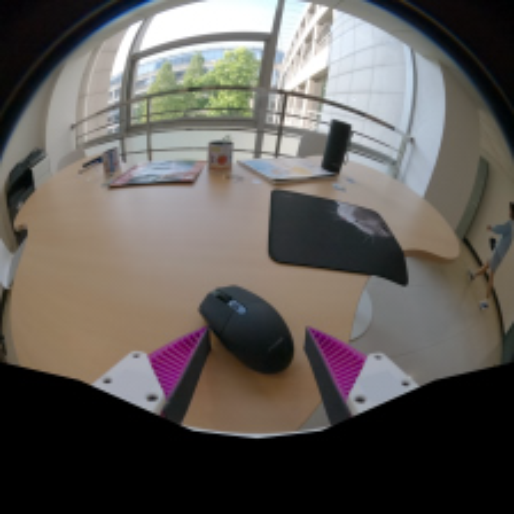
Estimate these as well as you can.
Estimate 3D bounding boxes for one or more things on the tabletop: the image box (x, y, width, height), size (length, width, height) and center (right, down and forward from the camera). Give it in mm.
black computer mouse: [200, 287, 94, 87]; [105, 56, 40]; [-10, 70, 186] mm

